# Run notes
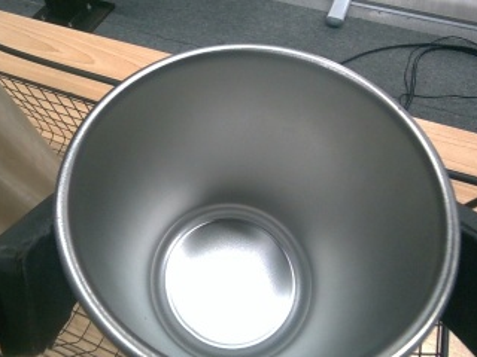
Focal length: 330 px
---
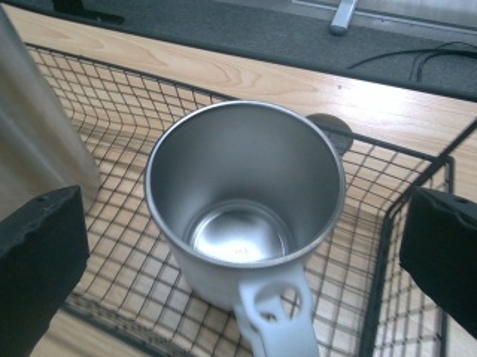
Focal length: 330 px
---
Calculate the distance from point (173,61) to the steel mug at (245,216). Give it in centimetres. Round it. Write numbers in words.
twenty centimetres
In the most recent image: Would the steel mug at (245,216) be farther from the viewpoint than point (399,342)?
yes
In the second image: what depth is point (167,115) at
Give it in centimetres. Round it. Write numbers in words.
thirty centimetres
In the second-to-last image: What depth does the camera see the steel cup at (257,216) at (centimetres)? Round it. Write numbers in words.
twelve centimetres
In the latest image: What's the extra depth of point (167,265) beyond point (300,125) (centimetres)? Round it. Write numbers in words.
six centimetres
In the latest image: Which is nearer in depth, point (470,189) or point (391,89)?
point (470,189)
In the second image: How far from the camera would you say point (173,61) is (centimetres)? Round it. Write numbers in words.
thirty-four centimetres
